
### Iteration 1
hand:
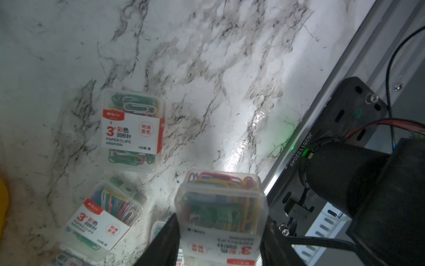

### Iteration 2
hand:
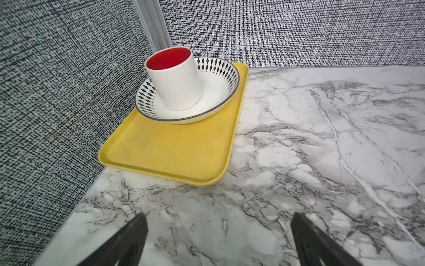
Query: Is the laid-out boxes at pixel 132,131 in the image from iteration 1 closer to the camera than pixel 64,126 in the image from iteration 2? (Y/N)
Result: Y
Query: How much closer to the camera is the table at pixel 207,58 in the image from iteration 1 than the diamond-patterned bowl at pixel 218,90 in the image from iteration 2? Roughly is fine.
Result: 16 cm
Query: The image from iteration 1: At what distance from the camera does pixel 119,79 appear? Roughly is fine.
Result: 14 cm
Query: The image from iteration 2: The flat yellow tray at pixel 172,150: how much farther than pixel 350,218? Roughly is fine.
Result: 8 cm
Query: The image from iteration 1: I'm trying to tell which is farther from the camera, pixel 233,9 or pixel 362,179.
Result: Pixel 233,9
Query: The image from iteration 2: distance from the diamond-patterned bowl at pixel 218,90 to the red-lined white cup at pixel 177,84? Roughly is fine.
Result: 9 cm
